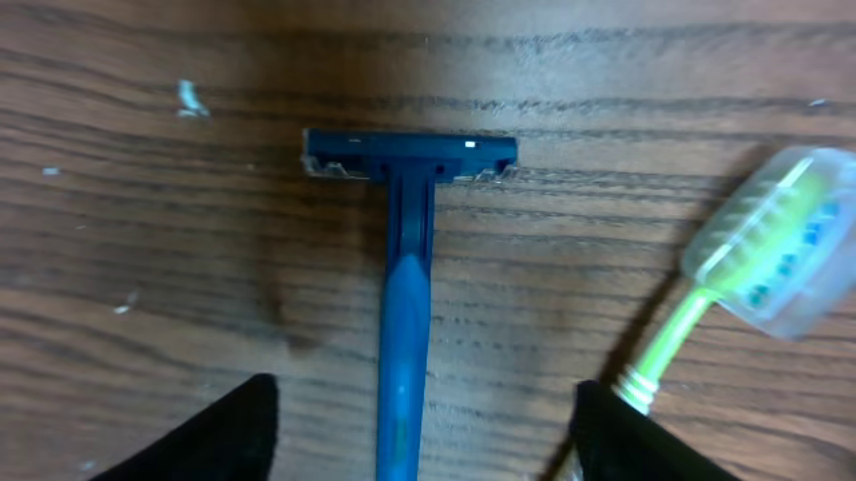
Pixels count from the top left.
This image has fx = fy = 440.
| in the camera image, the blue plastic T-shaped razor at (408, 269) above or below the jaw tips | above |
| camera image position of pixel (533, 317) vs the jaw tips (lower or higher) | higher |
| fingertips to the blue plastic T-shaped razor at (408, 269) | 0.031 meters |
